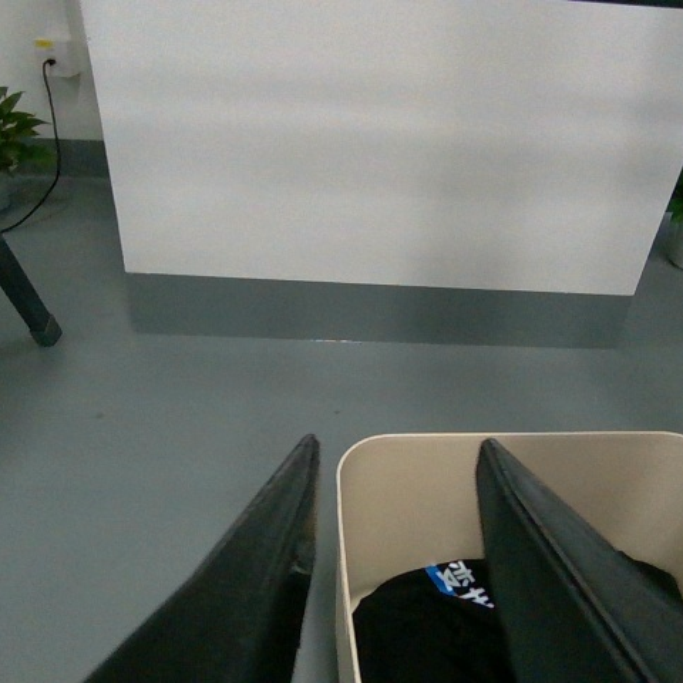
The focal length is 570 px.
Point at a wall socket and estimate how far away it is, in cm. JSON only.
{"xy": [50, 49], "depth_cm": 142.8}
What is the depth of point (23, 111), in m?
1.514
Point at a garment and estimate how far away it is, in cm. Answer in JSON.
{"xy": [427, 626], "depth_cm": 54.2}
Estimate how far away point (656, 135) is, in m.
0.885
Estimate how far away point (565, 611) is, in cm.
6.8
